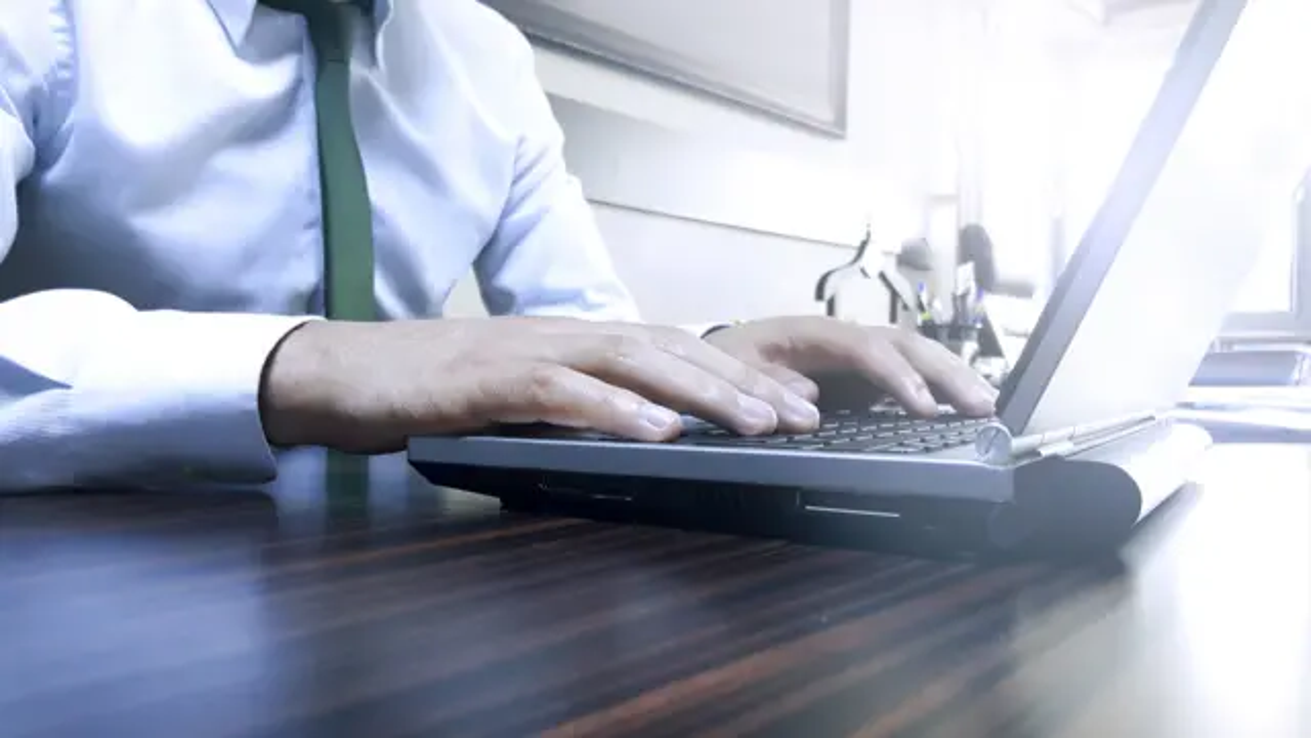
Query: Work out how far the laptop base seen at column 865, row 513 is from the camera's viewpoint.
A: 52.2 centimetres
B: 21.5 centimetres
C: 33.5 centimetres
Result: A
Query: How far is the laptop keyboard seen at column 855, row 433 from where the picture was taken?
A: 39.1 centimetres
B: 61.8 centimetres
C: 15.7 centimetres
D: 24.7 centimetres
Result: B
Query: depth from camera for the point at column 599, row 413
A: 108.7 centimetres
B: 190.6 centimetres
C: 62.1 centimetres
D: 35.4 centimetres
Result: C
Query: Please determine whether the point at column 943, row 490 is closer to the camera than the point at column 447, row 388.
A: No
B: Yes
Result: B
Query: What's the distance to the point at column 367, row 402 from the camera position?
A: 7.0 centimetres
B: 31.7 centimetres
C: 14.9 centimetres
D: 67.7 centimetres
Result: D
